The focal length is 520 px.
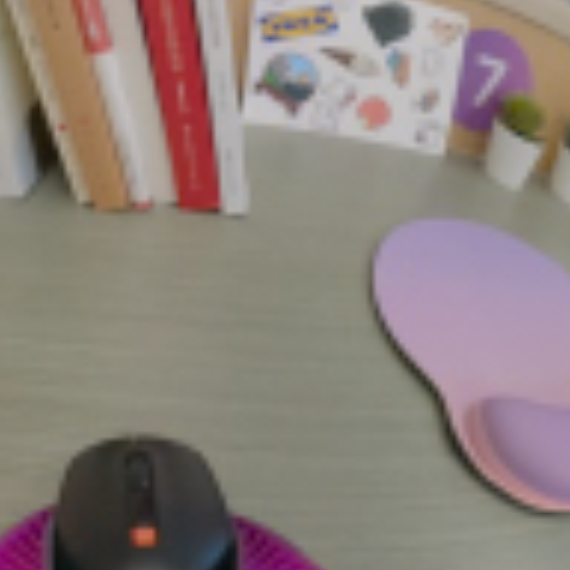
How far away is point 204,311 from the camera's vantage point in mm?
285

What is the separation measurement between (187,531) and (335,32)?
0.439 meters

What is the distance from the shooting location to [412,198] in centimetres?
43.2

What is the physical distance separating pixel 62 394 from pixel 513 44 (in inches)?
20.72

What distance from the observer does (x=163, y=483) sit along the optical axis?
12.3cm

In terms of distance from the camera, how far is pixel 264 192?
0.387 m

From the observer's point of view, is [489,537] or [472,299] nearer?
[489,537]

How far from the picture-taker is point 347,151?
0.471 m

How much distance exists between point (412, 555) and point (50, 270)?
249 millimetres

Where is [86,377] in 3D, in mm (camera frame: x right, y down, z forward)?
(-95, 44, 235)

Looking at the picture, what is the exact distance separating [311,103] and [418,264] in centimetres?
20.3

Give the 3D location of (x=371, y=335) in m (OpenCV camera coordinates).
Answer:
(0.051, 0.028, 0.300)

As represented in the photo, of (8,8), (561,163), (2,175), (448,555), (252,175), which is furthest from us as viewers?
(561,163)

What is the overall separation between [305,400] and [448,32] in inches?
15.37

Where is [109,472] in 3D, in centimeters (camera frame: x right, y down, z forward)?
(-4.4, 4.9, 12.4)

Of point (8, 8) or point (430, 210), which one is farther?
point (430, 210)

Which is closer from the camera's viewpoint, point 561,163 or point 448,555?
point 448,555

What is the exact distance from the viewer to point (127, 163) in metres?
0.313

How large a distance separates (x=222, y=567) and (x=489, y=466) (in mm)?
177

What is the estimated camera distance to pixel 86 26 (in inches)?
9.88

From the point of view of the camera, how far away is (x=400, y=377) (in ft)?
0.928

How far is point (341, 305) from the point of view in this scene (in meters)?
0.314

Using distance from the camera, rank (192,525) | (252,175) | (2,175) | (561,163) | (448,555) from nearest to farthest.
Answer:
(192,525)
(448,555)
(2,175)
(252,175)
(561,163)
